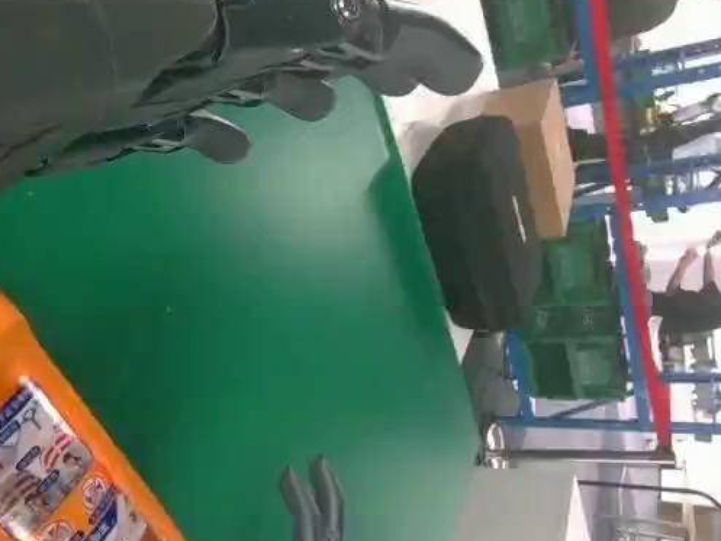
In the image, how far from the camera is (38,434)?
0.23 m

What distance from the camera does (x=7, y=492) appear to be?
0.727ft

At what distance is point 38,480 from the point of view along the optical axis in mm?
233

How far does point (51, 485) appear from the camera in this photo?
0.24 meters

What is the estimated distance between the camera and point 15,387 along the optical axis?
228 mm

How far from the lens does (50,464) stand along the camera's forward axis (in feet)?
0.78

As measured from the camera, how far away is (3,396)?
0.22 metres

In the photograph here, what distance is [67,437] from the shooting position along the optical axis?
24.6 centimetres

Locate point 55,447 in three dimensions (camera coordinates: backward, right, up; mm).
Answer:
(-241, -121, -70)

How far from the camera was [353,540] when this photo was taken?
1.941 feet
